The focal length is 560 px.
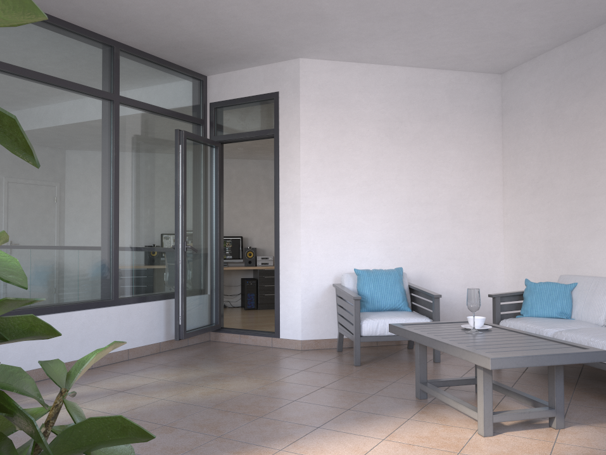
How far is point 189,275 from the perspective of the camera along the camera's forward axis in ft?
18.1

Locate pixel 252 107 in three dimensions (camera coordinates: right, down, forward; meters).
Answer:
(-0.53, -1.26, 5.91)

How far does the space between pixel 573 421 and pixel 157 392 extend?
2707mm

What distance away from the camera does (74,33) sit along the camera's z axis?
15.6 ft

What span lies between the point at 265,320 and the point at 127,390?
14.6ft

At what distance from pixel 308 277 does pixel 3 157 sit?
285cm

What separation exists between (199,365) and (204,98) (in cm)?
292

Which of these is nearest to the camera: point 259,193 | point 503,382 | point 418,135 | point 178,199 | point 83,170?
point 503,382

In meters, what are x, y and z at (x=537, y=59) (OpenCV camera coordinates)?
(2.34, -1.67, 5.59)

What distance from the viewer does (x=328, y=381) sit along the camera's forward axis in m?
4.29

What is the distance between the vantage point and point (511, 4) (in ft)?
14.3

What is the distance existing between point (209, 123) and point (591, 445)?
4699mm

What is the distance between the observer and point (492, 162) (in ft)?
20.1

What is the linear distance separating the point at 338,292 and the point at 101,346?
7.19 feet

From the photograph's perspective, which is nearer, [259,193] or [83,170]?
[83,170]

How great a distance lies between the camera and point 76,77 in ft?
15.6

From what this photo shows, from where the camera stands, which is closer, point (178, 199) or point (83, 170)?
point (83, 170)

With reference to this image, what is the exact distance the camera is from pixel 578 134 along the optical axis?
5.06 metres

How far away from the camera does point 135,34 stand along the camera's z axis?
4.95 meters

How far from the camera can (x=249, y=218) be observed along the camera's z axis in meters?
10.3

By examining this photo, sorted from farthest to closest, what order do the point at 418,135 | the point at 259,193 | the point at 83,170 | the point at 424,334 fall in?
1. the point at 259,193
2. the point at 418,135
3. the point at 83,170
4. the point at 424,334

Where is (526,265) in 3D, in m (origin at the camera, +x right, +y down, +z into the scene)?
(2.29, 0.39, 5.76)
